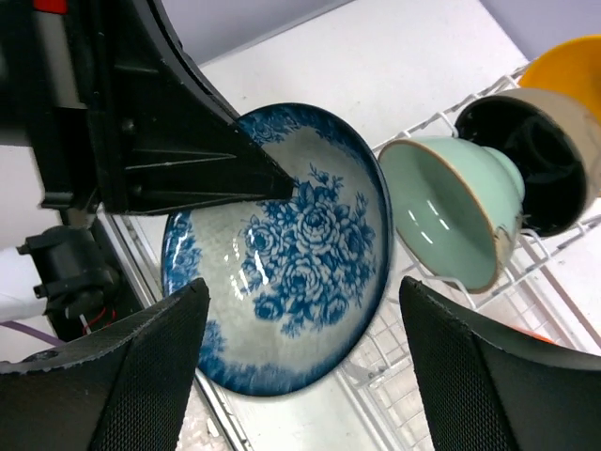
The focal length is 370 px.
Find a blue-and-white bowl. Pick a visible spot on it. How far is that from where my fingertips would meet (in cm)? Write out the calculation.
Where the fingertips would meet: at (304, 275), depth ≈ 14.9 cm
Blue-and-white bowl: at (293, 270), depth ≈ 18.7 cm
Ahead = object depth - fingertip depth = 18.7 - 14.9 = 3.8 cm
Right of the fingertips ≈ -0.6 cm
Down from the fingertips ≈ 0.2 cm
Total distance = sqrt(ahead^2 + right^2 + down^2) = sqrt(3.8^2 + (-0.6)^2 + 0.2^2) = 3.9 cm
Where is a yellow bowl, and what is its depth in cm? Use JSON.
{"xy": [568, 69], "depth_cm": 28.8}
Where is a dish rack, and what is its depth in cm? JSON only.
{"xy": [387, 413], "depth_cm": 48.5}
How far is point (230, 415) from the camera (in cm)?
47.5
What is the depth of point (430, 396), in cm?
11.1
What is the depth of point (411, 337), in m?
0.130
